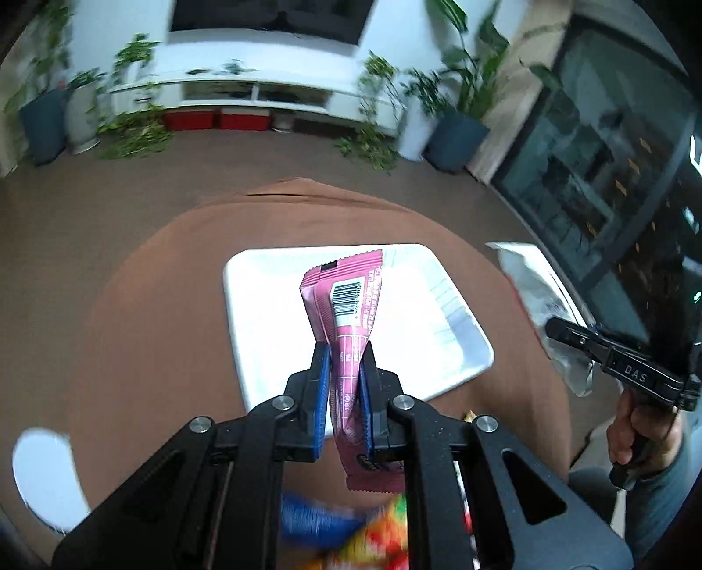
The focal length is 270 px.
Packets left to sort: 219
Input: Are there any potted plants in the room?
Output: Yes, there are several.
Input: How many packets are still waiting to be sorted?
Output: There are 219 packets left to sort.
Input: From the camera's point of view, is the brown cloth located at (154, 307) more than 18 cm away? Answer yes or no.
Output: Yes
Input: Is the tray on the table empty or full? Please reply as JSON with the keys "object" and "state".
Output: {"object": "tray", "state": "empty"}
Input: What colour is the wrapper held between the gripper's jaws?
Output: Pink
